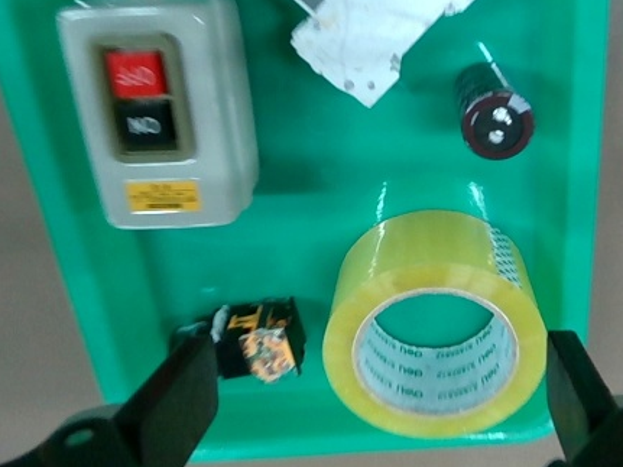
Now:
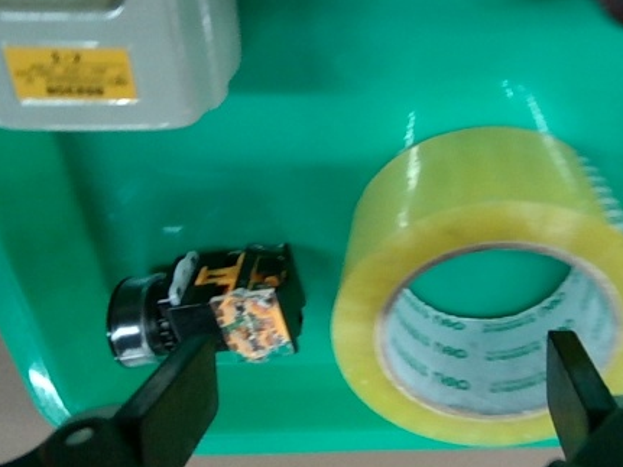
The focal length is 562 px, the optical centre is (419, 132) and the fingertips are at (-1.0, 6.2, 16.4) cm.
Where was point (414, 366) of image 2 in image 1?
[382, 380]
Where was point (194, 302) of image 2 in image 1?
[228, 340]
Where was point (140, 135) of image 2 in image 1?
[201, 229]
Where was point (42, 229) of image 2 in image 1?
[126, 293]
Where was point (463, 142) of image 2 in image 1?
[408, 222]
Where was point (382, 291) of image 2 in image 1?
[355, 324]
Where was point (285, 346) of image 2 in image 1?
[292, 370]
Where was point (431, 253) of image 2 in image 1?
[386, 297]
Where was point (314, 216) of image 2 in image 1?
[310, 276]
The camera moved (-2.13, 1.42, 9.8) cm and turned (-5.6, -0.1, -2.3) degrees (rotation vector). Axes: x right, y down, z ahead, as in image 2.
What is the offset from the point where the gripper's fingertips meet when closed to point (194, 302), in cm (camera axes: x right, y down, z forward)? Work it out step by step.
Same point in image 1: (228, 340)
Lens distortion: small
With the camera's turn undone = (228, 340) rotated by (5.6, 0.1, 2.3) degrees = (228, 272)
Shift in x = 228 − 194 = 34 px
Pixels from centre = 228 − 419 = -191 px
Depth = (focal length × move right − pixels from centre × move ahead) / shift = (562 × (-2.13) − (-191) × 9.8) / 34 = (-1197.06 − (-1871.8)) / 34 = 674.74 / 34 = 19.8 cm
Right of the camera = (x − centre x) × depth / focal length = (194 − 419) × 19.8 / 562 = -7.9 cm
Down from the camera = (y − centre y) × depth / focal length = (302 − 132) × 19.8 / 562 = 6.0 cm
From the fingertips = (right, down, depth) − fingertips = (-7.9, 6.0, 19.8) − (-1.0, 6.2, 16.4) = (-6.9, -0.2, 3.4) cm
Between the fingers? no
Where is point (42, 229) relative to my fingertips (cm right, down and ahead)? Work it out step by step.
Same point in image 1: (126, 293)
Lens distortion: small
With the camera's turn undone = (126, 293) rotated by (5.6, 0.1, 2.3) degrees = (129, 223)
Shift in x = 129 − 42 = 87 px
Pixels from centre = 129 − 419 = -290 px
Depth = (focal length × move right − pixels from centre × move ahead) / shift = (562 × (-2.13) − (-290) × 9.8) / 87 = (-1197.06 − (-2842)) / 87 = 1644.94 / 87 = 18.9 cm
Right of the camera = (x − centre x) × depth / focal length = (42 − 419) × 18.9 / 562 = -12.7 cm
Down from the camera = (y − centre y) × depth / focal length = (229 − 132) × 18.9 / 562 = 3.3 cm
From the fingertips = (right, down, depth) − fingertips = (-12.7, 3.3, 18.9) − (-1.0, 6.2, 16.4) = (-11.7, -2.9, 2.5) cm
Between the fingers? no
